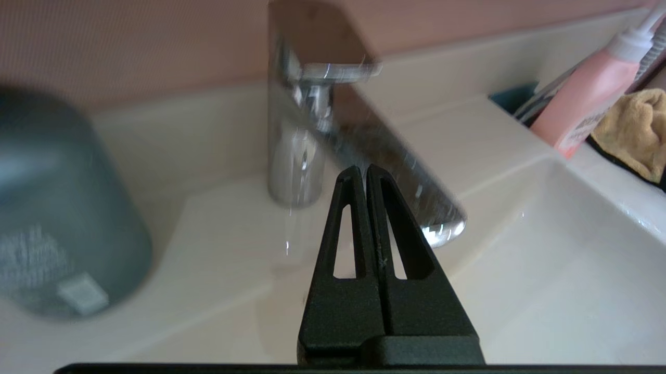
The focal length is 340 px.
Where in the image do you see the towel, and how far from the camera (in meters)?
(632,130), 0.454 meters

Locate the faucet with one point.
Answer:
[307,130]

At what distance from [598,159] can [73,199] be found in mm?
576

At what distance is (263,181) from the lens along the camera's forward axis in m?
0.337

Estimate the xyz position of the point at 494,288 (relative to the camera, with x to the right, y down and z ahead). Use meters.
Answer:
(0.172, 0.105, 0.358)

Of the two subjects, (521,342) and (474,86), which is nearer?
(521,342)

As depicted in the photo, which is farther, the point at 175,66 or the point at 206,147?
the point at 206,147

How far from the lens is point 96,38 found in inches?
8.12

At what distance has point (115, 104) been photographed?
239 millimetres

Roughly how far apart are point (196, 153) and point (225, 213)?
0.059 m

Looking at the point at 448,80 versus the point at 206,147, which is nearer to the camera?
the point at 206,147

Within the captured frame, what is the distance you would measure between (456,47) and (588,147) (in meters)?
0.264

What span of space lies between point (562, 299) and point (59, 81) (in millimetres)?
472

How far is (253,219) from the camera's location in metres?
0.309

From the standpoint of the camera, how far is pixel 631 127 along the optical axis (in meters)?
0.456

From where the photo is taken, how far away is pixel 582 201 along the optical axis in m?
0.362

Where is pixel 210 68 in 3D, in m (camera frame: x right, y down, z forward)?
(-0.096, -0.095, 0.259)

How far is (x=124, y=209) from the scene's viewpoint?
7.79 inches

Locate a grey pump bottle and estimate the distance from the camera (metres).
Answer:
[58, 217], 0.162 metres

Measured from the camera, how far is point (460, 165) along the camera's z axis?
0.378m
